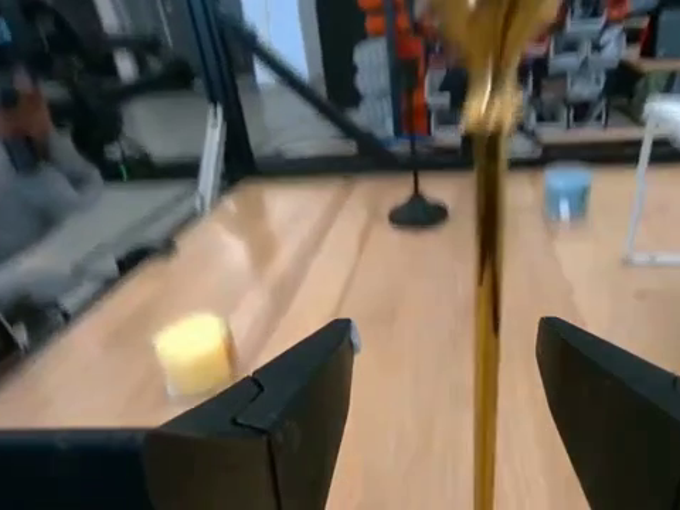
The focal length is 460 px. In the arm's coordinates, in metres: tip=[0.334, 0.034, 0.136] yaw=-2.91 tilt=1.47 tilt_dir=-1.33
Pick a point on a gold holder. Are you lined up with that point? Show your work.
Gold holder: pixel (488, 27)
Spot straight below the gripper: below the picture
Gap right in the picture ≈ 0.010 m
Gap up in the picture ≈ -0.001 m
Picture right, in the arm's axes = (cos(yaw), sin(yaw)) = (cos(-2.91), sin(-2.91)) = (-0.973, -0.230)
Picture up, in the arm's axes = (-sin(yaw), cos(yaw)) = (0.230, -0.973)
Move = gap right × picture right + gap up × picture up = 0.010 × (-0.973, -0.230) + (-0.001) × (0.230, -0.973) = (-0.010, -0.001) m
Goal = tip + move = (0.334, 0.034) + (-0.010, -0.001) = (0.324, 0.033) m
Distance to move = √((-0.010)² + (-0.001)²) = 0.010 m
Lined up (within 0.02 m)? 0.010 < 0.02, so yes
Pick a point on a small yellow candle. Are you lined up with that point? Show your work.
Small yellow candle: pixel (191, 342)
Spot straight below the gripper: below the picture
Gap right in the picture ≈ -0.157 m
Gap up in the picture ≈ 0.154 m
Picture right, in the arm's axes = (cos(yaw), sin(yaw)) = (cos(-2.91), sin(-2.91)) = (-0.973, -0.230)
Picture up, in the arm's axes = (-sin(yaw), cos(yaw)) = (0.230, -0.973)
Move = gap right × picture right + gap up × picture up = -0.157 × (-0.973, -0.230) + 0.154 × (0.230, -0.973) = (0.188, -0.114) m
Goal = tip + move = (0.334, 0.034) + (0.188, -0.114) = (0.522, -0.080) m
Distance to move = √(0.188² + (-0.114)²) = 0.220 m
Lined up (within 0.02 m)? 0.220 ≥ 0.02, so no
